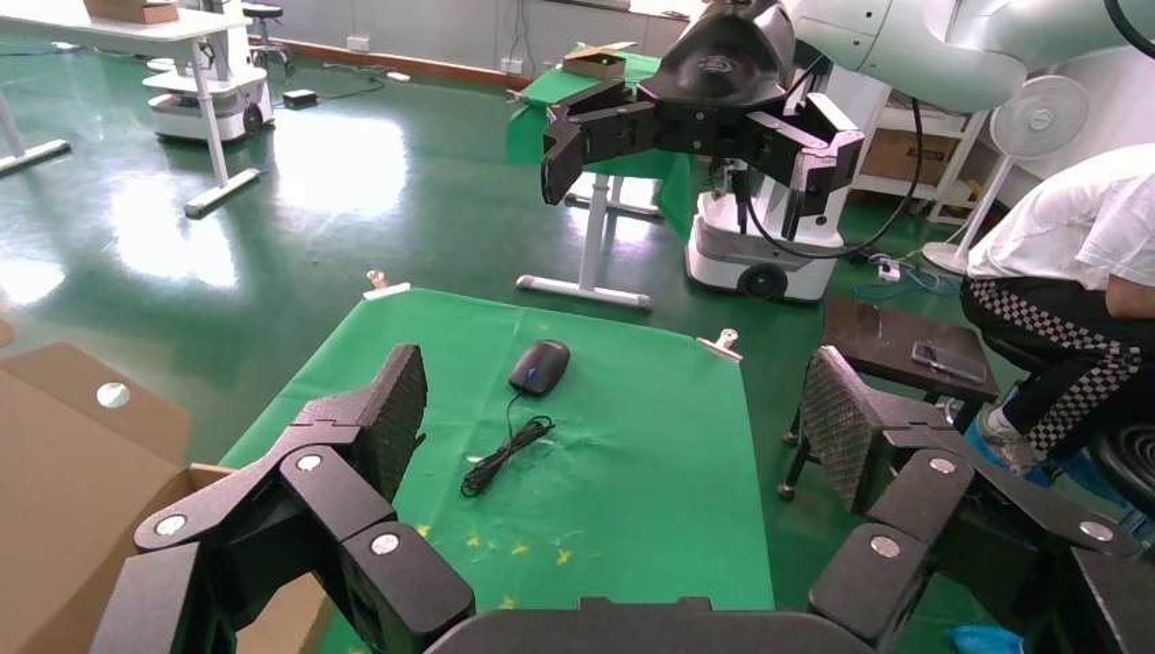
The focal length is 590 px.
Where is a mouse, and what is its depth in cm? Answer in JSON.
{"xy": [542, 361], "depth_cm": 80.0}
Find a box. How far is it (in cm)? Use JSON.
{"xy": [892, 153], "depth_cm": 302.7}
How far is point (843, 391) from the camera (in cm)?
13.4
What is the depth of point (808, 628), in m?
0.070
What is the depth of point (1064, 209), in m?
0.950
